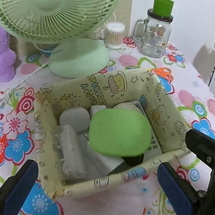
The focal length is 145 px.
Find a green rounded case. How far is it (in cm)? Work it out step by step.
Position in the image: (120, 134)
Edges: (89, 130), (152, 135)
Size in pixels = sqrt((152 - 89)**2 + (135 - 130)**2) = 63 px
Real size ~ 9.3 cm
Depth = focal length * real size / size in pixels = 145 * 9.3 / 63 = 21.4 cm
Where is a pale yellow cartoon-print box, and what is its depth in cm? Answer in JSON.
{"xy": [118, 83], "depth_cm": 23.4}
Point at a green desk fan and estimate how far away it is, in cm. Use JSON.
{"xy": [57, 2], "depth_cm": 14.8}
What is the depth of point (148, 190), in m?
0.220
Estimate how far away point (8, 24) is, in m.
0.179
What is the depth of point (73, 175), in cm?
19.8
